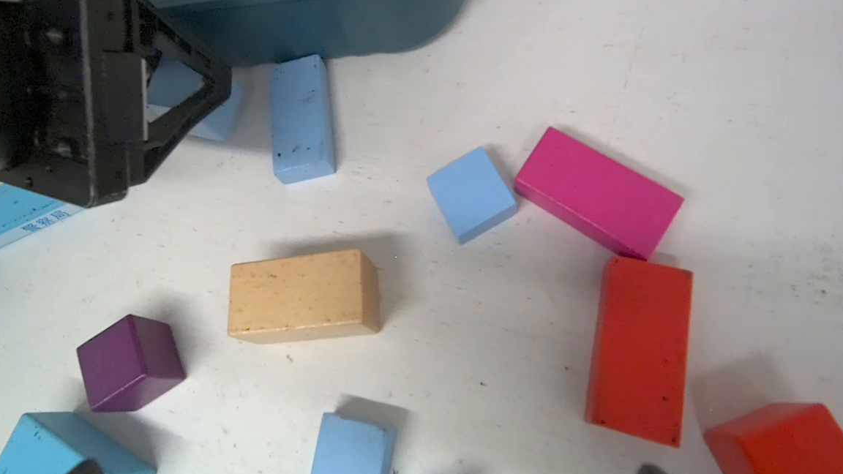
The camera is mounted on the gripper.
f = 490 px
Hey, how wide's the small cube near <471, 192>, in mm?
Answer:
30 mm
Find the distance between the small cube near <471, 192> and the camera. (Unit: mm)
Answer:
219 mm
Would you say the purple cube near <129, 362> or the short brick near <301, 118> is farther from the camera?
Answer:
The short brick
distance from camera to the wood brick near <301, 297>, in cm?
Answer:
20.6 cm
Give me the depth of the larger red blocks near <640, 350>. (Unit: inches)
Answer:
7.2 in
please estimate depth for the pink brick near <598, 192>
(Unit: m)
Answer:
0.205 m
